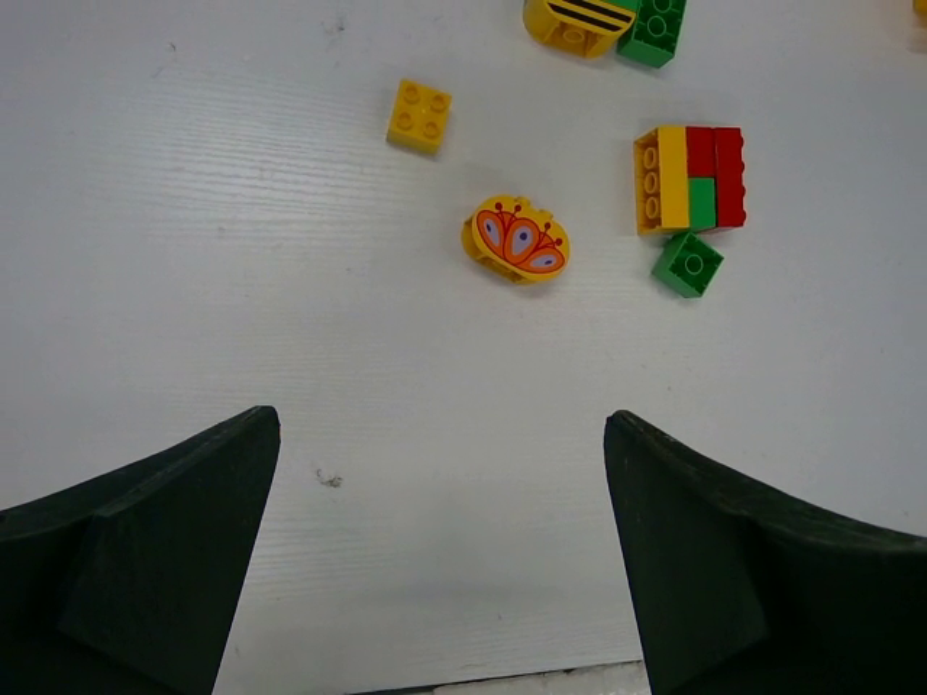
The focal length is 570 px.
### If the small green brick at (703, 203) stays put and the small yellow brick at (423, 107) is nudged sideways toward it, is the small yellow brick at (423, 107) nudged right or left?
right

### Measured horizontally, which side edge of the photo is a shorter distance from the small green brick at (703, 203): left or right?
right

